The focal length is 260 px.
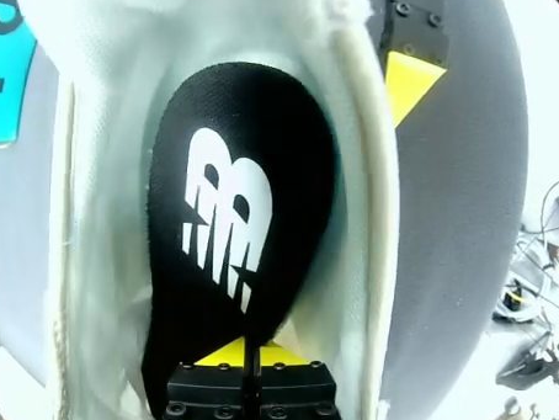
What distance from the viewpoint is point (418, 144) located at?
0.110 metres

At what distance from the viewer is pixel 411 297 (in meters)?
0.121

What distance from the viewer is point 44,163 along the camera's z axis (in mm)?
149

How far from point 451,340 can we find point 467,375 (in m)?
0.046

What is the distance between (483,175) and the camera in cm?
10.5

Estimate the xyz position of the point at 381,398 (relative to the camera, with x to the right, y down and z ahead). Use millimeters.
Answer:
(72, 124, 132)

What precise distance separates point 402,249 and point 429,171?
4.1 cm

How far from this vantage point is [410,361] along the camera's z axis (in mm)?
126

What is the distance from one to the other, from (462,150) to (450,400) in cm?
17.6

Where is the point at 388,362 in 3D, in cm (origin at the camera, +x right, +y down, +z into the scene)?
(6.8, 9.0, 12.8)

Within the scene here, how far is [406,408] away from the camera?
0.131 meters

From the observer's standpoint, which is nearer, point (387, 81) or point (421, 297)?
point (387, 81)

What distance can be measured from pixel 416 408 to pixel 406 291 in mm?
107

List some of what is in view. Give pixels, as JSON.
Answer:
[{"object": "black insole", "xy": [232, 210]}]

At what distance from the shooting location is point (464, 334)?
0.118 m

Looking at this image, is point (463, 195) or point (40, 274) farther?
point (40, 274)

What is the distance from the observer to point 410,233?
0.383 feet

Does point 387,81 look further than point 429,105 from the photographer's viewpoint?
No
